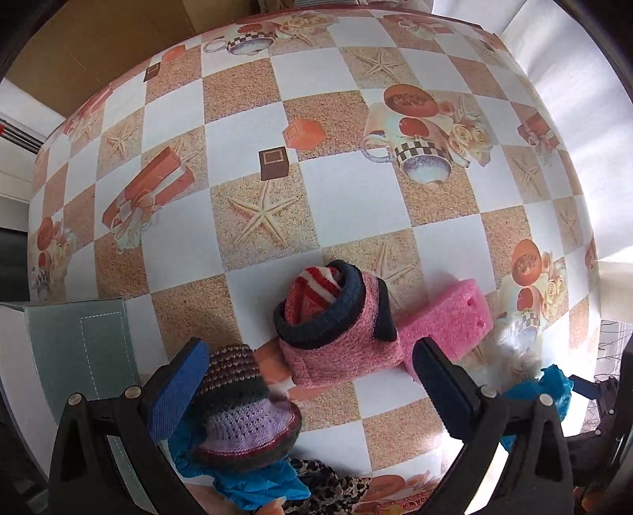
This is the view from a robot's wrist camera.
What's the range from the camera to the purple knit hat at (245, 415) in meters? Reply in plain English. Relative to the camera, the purple knit hat at (245, 415) sits at a depth of 0.11 metres.
Which one is closer up, the spot at (137, 174) or the spot at (220, 423)? Reply in plain English. Of the spot at (137, 174) and the spot at (220, 423), the one in front from the camera's view is the spot at (220, 423).
Estimate, in the real 3D scene, the distance from the spot at (112, 252) to the purple knit hat at (245, 415). Report lengths in meters. Reply in plain English. A string stretched from the spot at (112, 252) to the purple knit hat at (245, 415) would measure 0.17 metres.
Can you tell if the spot at (381, 367) is more than 0.3 metres away from the camera? Write 1 for yes and 0 for no. 0
In this picture, how far from the camera is the spot at (352, 102) in meters? Reply in plain English. The camera sees the spot at (352, 102) at a depth of 0.16 metres.
